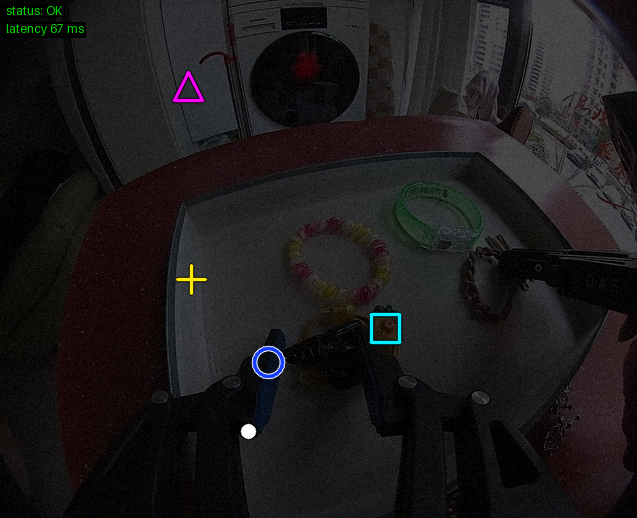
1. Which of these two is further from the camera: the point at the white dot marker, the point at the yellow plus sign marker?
The point at the yellow plus sign marker
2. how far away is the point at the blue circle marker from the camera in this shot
About 3.5 inches
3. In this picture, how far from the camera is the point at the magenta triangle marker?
About 26.8 inches
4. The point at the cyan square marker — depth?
About 4.7 inches
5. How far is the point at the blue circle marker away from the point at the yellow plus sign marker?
About 3.5 inches
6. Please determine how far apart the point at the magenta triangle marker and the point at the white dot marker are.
About 45.1 inches
